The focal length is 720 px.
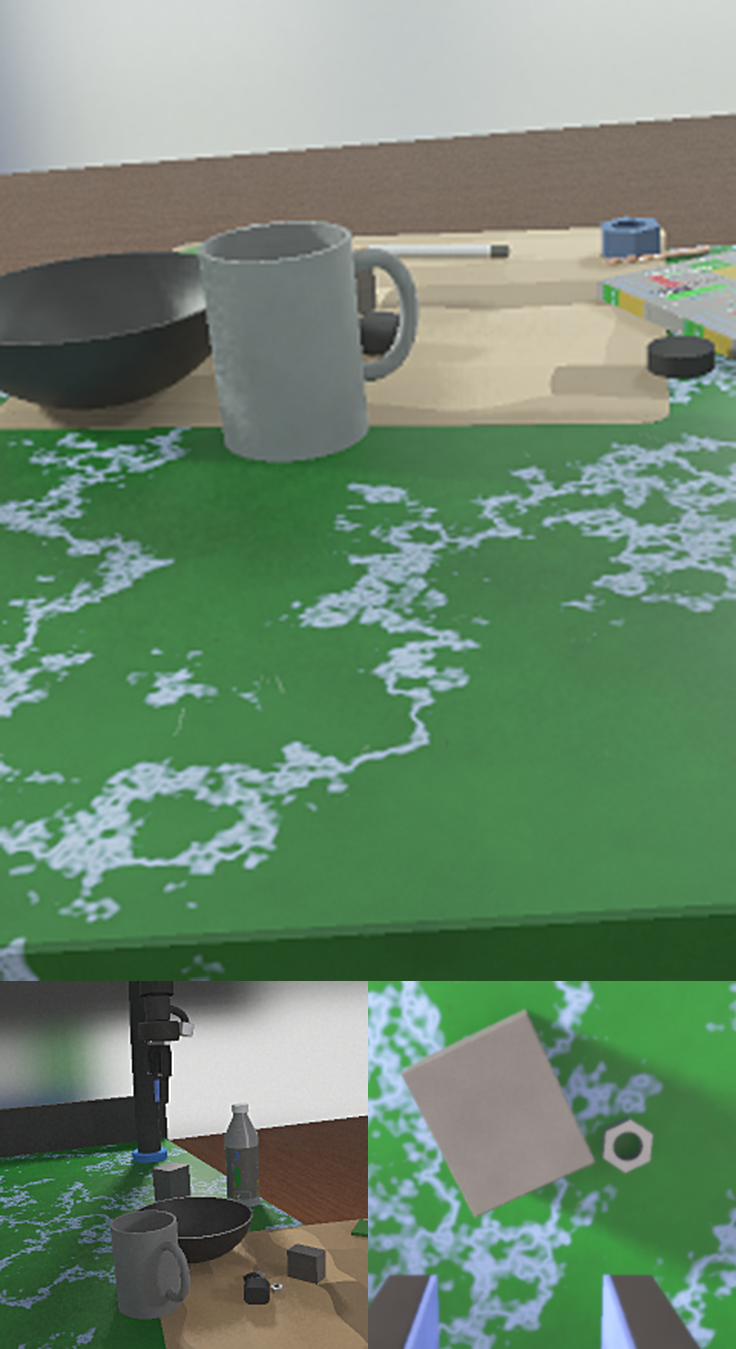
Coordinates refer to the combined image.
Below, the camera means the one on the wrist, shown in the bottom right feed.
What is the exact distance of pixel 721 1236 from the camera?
321 mm

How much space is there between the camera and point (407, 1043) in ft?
0.970

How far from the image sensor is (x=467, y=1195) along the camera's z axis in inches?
9.64

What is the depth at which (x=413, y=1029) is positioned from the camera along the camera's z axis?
294 mm

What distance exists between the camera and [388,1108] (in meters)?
0.301

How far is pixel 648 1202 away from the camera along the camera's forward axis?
12.42 inches

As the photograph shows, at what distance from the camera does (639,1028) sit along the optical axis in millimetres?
298
